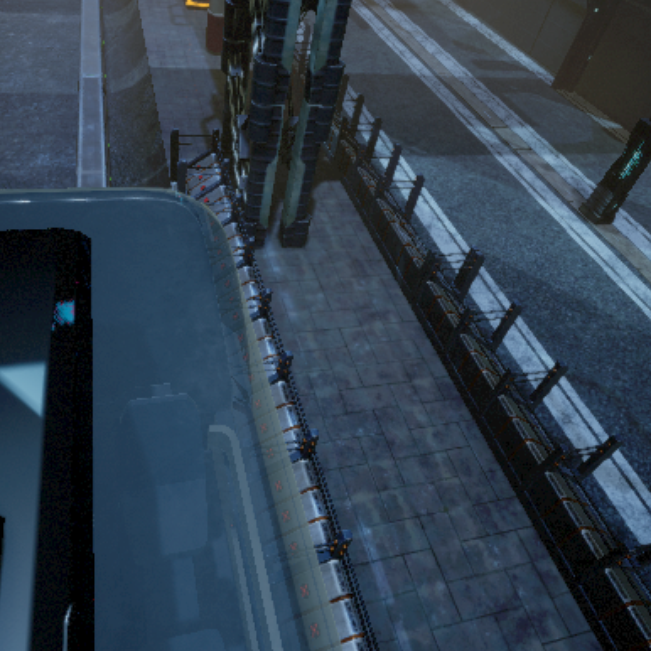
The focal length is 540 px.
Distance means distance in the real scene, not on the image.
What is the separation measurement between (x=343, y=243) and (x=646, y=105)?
12.5 metres

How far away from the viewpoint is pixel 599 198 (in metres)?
13.2

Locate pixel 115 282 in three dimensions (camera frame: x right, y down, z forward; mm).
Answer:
(-1519, -318, 3734)

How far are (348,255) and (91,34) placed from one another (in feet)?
42.9

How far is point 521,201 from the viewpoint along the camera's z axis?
44.8 ft

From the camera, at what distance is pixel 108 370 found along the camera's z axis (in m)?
4.43

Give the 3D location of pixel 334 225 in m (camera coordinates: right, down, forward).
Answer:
(0.15, -2.20, 11.54)

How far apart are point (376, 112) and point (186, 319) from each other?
13.3 m

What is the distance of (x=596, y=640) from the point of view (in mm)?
7041

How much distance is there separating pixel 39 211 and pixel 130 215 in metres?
0.54

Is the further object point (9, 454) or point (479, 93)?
point (479, 93)

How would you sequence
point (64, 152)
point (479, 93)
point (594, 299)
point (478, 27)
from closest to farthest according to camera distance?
point (594, 299)
point (64, 152)
point (479, 93)
point (478, 27)

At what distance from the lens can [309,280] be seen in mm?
10214

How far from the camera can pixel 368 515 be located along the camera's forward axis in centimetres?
742

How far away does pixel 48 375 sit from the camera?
187 centimetres

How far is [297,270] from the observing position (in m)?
10.3

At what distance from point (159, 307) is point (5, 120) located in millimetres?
13469

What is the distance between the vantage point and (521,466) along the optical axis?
26.1ft

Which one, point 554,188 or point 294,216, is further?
point 554,188

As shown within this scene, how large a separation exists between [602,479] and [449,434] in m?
2.28

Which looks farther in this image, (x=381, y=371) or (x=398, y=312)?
(x=398, y=312)

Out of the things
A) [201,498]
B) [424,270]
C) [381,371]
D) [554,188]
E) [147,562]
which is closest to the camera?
[147,562]

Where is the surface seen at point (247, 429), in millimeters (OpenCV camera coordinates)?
(-1106, 1387, 7433)
